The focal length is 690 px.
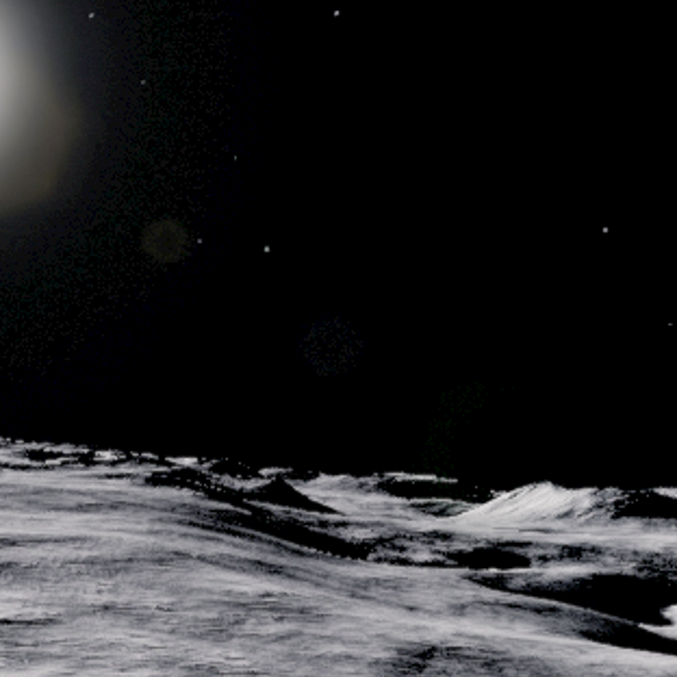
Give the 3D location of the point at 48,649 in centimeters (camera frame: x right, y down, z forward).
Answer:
(-1906, 2033, 4387)

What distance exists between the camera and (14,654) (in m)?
42.1

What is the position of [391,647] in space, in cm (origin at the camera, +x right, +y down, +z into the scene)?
(327, 2362, 5566)

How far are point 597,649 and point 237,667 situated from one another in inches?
1564

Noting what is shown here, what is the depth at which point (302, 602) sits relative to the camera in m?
69.8

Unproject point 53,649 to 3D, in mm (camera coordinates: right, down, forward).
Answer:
(-18801, 20347, 43942)

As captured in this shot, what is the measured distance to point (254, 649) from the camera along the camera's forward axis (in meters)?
49.7

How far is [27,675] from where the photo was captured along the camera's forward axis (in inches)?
1487

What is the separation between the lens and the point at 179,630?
172 ft

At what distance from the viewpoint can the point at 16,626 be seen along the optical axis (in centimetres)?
4928

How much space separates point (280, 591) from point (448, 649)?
79.3 ft

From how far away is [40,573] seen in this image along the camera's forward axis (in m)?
67.6

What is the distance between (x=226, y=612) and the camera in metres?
59.6

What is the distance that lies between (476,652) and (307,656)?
15251 millimetres

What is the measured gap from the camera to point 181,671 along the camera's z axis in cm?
4251
